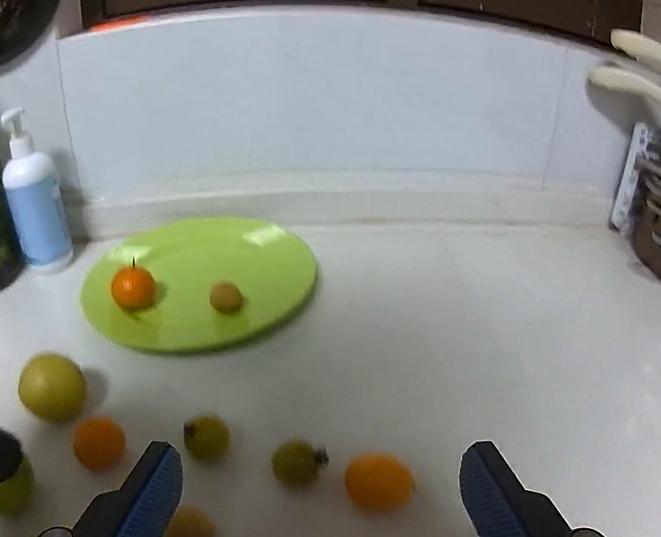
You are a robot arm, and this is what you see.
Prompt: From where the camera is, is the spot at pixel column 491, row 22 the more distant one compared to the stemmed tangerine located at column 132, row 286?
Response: yes

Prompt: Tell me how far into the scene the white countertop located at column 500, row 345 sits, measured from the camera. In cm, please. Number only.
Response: 36.2

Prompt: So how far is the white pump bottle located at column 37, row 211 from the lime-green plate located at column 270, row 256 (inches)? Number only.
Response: 9.9

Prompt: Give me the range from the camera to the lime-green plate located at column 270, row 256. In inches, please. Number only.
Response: 17.8

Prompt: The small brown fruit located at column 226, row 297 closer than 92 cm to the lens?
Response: yes

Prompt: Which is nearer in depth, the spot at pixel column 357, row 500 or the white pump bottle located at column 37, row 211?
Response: spot at pixel column 357, row 500

